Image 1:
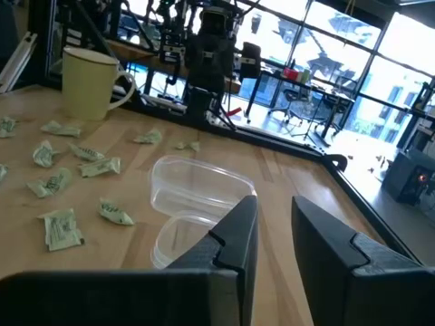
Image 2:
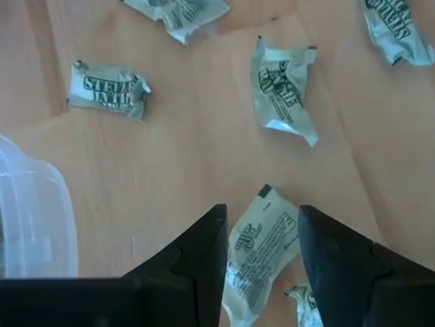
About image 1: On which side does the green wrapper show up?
left
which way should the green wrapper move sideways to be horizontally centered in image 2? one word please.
left
